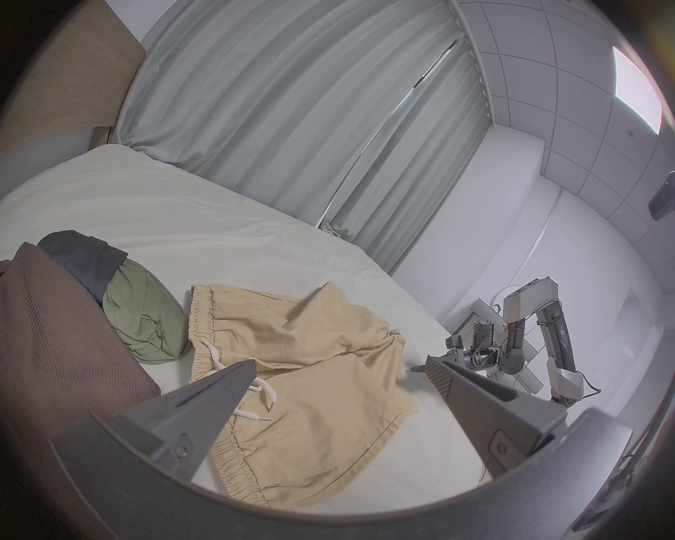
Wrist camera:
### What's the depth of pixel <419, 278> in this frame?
87.3 in

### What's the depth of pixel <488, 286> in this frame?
78.2 in

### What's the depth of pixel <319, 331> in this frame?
10.4 in

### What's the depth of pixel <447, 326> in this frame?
84.7 in

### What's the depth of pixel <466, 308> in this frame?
81.9 in

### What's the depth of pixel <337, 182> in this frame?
49.2 in

